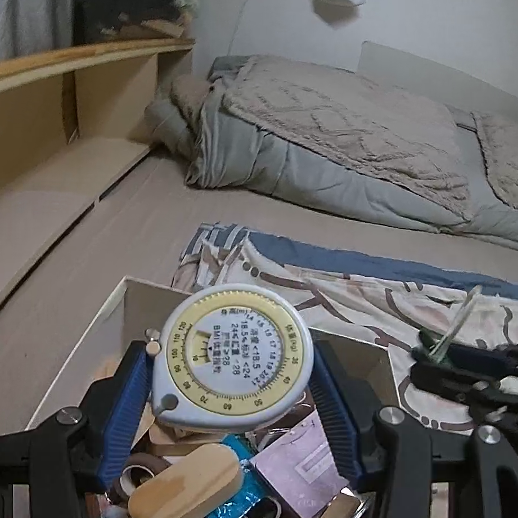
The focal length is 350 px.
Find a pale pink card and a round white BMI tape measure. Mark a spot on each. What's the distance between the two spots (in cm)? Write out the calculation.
Pale pink card: pixel (300, 465), depth ≈ 22.3 cm
Round white BMI tape measure: pixel (233, 356), depth ≈ 10.8 cm
Gap in the image plane ≈ 13.4 cm
Depth gap = 22.3 - 10.8 = 11.5 cm
Total distance = sqrt(gap in the image plane^2 + depth gap^2) = sqrt(13.4^2 + 11.5^2) = 17.7 cm
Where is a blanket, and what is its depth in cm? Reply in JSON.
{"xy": [348, 292], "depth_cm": 50.1}
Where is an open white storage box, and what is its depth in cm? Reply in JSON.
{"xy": [86, 348], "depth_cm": 25.0}
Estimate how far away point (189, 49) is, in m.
1.001
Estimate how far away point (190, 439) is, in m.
0.251
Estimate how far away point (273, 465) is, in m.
0.222
